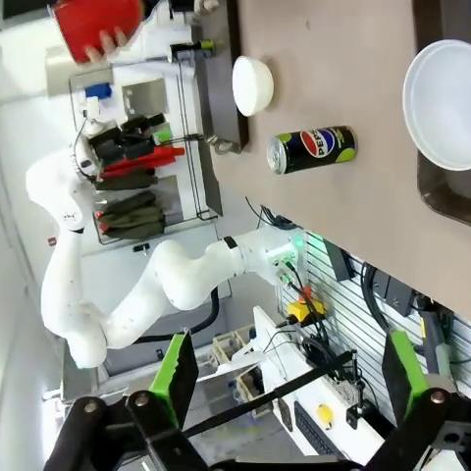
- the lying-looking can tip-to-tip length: 5 in
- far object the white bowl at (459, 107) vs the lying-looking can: the lying-looking can
